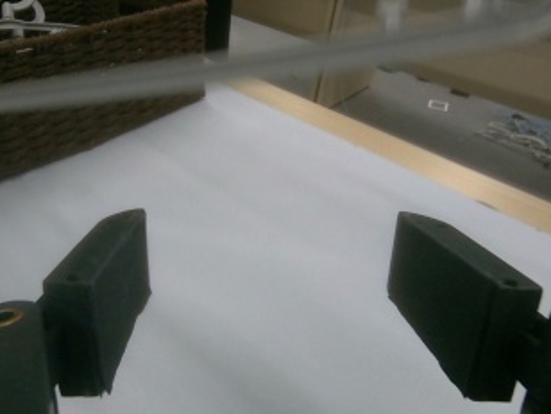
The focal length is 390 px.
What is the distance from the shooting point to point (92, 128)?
1.278 ft

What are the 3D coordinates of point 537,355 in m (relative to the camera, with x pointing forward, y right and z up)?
(0.071, 0.044, -0.025)

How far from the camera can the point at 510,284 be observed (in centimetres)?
7.3

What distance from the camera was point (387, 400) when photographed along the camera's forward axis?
0.788 feet

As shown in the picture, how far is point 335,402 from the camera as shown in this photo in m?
0.234

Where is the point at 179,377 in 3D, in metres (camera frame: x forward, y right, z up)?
(0.231, -0.058, -0.104)

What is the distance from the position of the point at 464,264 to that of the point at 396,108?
2.065 m

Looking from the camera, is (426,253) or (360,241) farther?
(360,241)

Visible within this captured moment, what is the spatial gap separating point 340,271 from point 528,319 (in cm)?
24.2

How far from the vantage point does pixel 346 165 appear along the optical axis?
0.429m

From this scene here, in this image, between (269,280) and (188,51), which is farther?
(188,51)

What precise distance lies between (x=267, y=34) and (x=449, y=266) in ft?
7.743

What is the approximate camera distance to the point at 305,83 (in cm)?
216.6

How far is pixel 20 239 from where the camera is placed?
293 millimetres

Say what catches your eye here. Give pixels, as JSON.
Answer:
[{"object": "blurred grey bar", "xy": [231, 69]}]

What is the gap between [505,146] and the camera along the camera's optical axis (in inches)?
71.61

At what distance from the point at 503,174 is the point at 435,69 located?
1.720 ft

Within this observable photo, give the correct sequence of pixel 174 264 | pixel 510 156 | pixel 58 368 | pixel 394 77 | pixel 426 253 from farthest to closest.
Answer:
pixel 394 77 → pixel 510 156 → pixel 174 264 → pixel 426 253 → pixel 58 368
